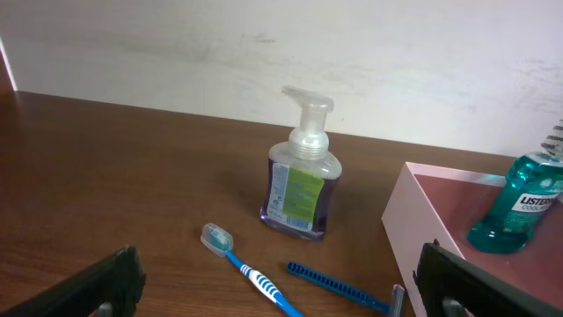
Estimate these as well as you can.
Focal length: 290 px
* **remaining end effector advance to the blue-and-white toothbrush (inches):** 6.4
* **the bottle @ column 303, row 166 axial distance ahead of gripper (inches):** 7.4
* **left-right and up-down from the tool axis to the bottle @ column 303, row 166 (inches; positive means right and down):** [0.9, 2.5]
